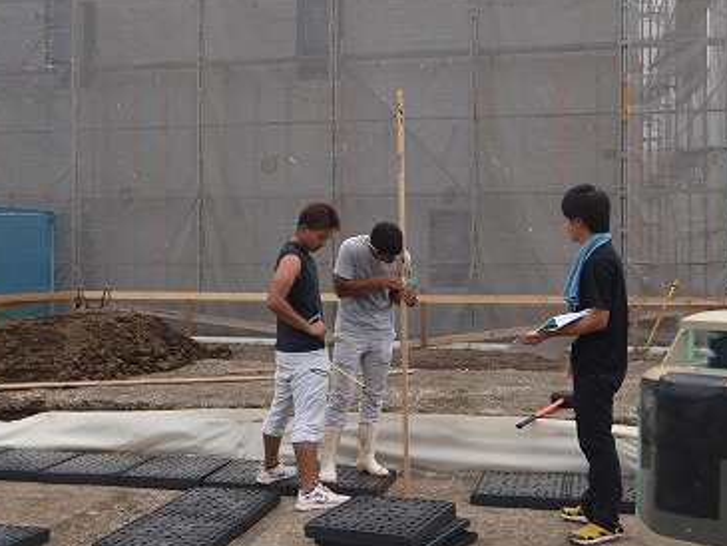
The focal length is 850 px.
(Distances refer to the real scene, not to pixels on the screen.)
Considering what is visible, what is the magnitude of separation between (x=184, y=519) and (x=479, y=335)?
684 centimetres

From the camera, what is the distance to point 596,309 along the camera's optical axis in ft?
13.3

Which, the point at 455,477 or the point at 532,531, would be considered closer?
the point at 532,531

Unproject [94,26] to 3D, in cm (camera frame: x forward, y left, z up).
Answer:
(1456, 449, 414)

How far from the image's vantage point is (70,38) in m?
14.5

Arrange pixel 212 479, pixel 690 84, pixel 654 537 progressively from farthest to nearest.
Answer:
1. pixel 690 84
2. pixel 212 479
3. pixel 654 537

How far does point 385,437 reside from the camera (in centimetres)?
588

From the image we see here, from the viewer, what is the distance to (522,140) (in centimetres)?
1268

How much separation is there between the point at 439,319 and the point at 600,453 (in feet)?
28.5

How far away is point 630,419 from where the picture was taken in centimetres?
591

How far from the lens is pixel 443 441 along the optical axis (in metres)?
5.78

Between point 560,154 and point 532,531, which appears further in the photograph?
point 560,154

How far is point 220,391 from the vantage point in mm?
8253

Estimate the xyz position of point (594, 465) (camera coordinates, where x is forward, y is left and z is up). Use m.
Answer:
(4.26, -1.17, -0.97)

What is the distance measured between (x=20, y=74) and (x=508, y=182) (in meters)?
8.42

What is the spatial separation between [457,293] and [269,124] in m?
4.10

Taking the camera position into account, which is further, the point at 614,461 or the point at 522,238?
the point at 522,238

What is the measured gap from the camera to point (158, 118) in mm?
14250

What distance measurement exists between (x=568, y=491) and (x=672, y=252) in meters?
7.97

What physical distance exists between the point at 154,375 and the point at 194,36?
692 centimetres

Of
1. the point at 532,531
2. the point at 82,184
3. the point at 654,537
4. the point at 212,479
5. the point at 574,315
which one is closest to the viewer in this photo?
the point at 654,537

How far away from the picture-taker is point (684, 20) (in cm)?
1217

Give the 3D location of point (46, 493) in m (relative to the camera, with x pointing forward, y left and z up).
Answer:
(5.47, 1.96, -1.37)
